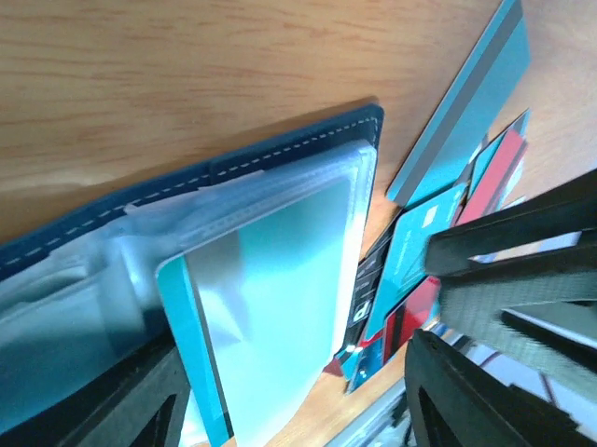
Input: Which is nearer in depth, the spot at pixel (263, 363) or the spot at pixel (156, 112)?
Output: the spot at pixel (156, 112)
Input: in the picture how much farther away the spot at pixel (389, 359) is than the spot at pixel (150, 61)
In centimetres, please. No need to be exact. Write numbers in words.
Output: twenty-one centimetres
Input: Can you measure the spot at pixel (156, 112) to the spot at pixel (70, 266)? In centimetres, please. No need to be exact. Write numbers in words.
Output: three centimetres
